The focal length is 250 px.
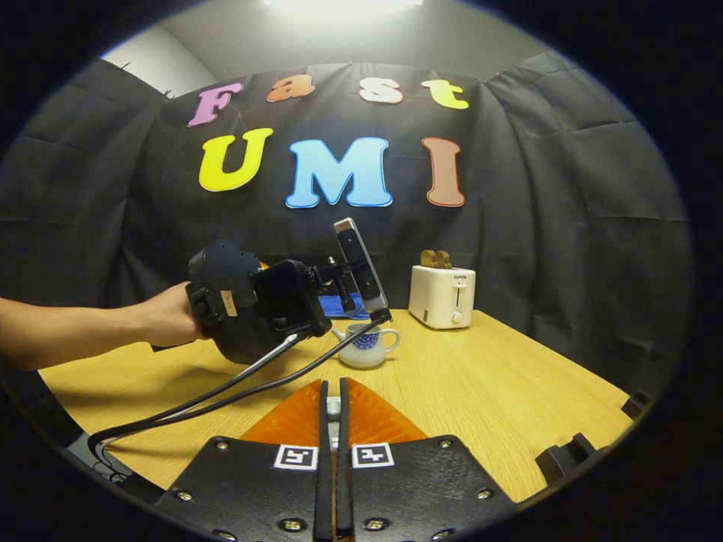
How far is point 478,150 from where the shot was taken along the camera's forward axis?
76.5 cm

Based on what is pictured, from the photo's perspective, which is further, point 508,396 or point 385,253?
point 385,253

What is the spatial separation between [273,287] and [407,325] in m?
0.47

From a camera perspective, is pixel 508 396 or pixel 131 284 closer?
pixel 508 396

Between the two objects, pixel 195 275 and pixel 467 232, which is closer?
pixel 195 275

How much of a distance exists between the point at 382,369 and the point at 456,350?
0.17 metres

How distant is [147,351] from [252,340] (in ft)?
1.06

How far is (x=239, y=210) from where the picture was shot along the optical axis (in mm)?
751

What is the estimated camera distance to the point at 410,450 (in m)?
0.06

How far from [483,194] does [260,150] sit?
841 mm

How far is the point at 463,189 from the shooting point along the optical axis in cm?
77.5

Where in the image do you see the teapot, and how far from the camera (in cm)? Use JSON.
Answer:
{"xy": [367, 348], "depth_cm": 35.9}

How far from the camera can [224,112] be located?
2.385 feet

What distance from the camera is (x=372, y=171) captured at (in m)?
0.76

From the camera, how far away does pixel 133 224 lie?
0.63 m

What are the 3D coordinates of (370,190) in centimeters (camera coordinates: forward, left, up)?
(76.3, -3.4, 30.5)

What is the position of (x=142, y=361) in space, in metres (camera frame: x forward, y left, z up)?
(0.246, 0.355, -0.171)

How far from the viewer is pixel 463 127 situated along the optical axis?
2.478 ft
